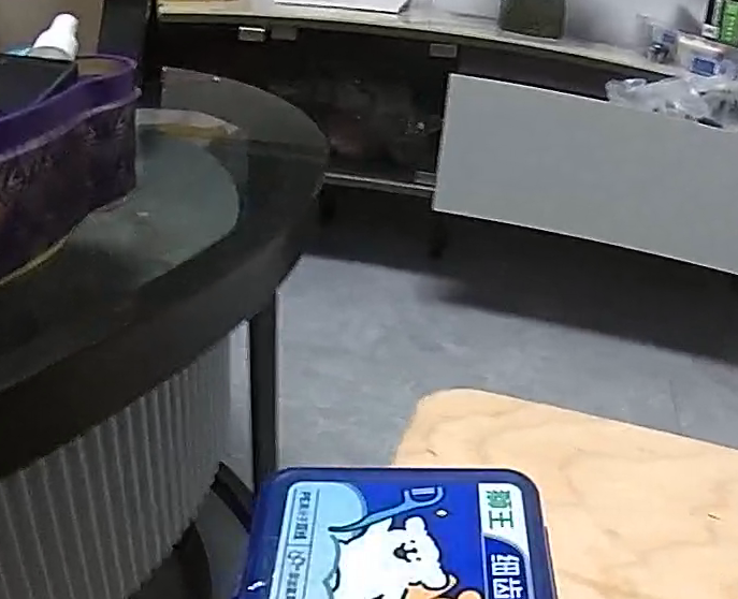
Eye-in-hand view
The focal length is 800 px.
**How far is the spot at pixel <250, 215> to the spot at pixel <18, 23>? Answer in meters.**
0.193

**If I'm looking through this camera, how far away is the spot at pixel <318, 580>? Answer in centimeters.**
12.1

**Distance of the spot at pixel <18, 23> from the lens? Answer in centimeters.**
42.4

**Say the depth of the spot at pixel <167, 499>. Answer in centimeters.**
42.8

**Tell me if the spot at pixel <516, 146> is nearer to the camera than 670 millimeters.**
nope

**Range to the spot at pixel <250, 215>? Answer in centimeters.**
40.7

